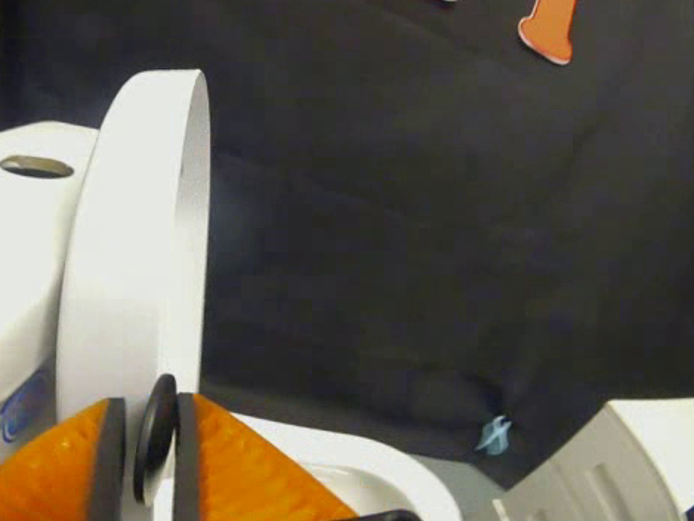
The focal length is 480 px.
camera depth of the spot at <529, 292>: 137 centimeters
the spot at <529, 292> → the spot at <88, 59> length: 137 centimeters
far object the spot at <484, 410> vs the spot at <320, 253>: the spot at <484, 410>
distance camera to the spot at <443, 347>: 143 centimeters
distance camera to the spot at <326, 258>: 119 centimeters
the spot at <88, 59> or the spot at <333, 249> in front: the spot at <88, 59>
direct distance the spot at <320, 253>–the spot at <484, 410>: 102 centimeters
